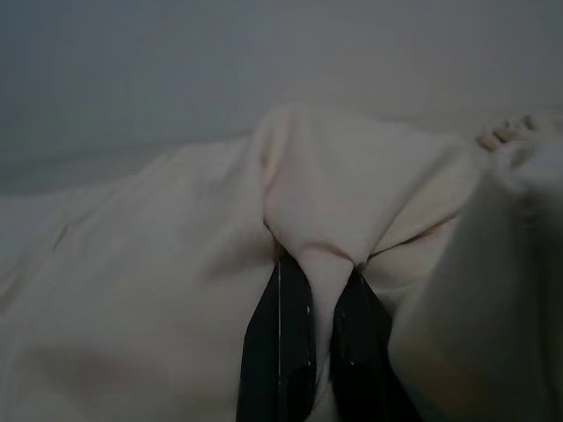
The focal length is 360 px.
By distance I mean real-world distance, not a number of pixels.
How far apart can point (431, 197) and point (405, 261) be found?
0.085ft

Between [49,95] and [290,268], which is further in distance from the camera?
[49,95]

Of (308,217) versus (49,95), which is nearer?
(308,217)

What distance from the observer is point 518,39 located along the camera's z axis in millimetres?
770

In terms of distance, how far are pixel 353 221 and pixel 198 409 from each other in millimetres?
60

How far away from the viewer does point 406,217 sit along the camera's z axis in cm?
10.7

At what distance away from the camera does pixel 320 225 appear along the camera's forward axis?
0.098 meters

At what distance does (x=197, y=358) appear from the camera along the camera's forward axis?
0.086 meters

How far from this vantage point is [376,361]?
0.066 m

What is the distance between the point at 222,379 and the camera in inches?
3.23

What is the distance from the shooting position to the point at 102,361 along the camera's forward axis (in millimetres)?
82

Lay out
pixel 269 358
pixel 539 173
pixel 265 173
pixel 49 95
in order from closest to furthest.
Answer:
pixel 269 358
pixel 539 173
pixel 265 173
pixel 49 95

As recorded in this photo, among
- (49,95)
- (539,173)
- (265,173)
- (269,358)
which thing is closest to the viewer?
(269,358)

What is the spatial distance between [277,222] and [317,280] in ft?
0.079

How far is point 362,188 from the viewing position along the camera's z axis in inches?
4.39

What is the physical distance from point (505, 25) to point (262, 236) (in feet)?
2.963

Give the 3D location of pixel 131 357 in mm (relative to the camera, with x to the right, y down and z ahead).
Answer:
(-34, 34, 82)

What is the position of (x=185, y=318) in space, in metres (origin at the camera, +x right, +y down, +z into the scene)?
(-0.025, 0.029, 0.094)

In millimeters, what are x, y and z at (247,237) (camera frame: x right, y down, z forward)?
(-10, 9, 105)

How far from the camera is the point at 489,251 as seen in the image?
0.098m

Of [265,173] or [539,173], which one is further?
[265,173]

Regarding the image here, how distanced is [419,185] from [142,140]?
79.8 cm
